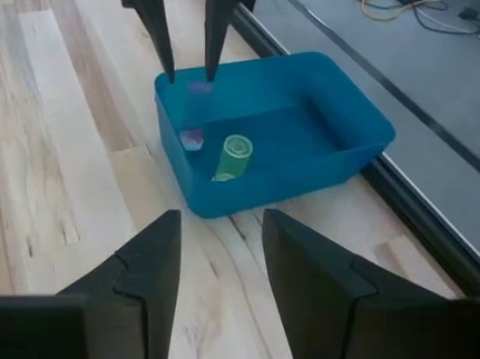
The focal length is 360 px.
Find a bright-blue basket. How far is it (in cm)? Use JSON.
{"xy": [287, 101], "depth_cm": 40.1}
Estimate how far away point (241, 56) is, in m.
0.46
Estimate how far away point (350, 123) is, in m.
0.35
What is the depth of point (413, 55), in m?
2.07
